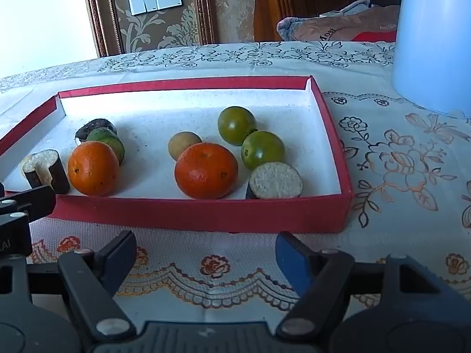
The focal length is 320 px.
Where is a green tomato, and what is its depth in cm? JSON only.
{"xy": [263, 146], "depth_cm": 22.8}
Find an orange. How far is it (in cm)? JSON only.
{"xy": [206, 169], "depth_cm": 21.1}
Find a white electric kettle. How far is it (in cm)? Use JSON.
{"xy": [448, 54], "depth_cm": 26.8}
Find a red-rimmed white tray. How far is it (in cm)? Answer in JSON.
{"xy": [147, 112], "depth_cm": 36.1}
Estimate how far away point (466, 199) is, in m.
0.18
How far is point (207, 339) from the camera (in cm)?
5.3
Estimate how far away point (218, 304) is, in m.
0.16
